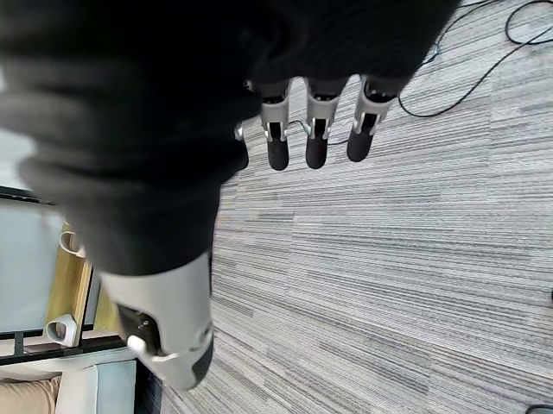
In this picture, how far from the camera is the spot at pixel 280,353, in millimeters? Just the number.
897
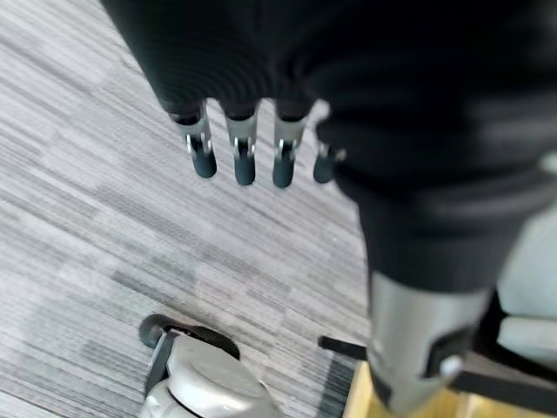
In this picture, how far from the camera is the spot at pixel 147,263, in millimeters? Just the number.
481
